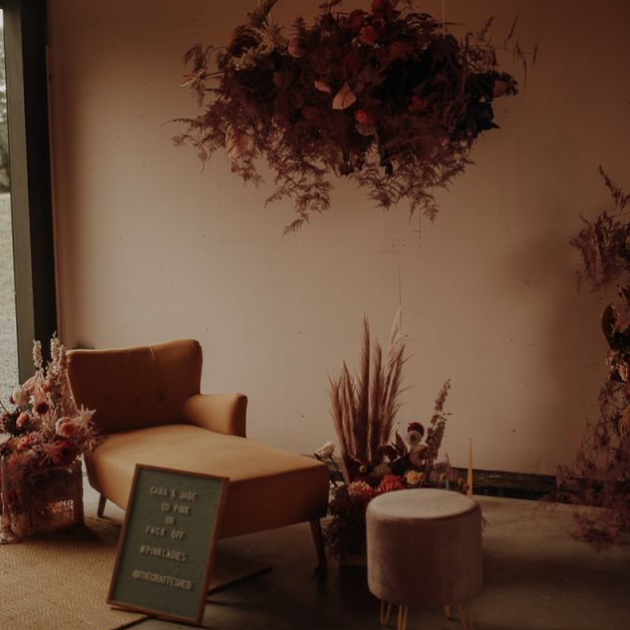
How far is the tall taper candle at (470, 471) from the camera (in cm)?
367.4
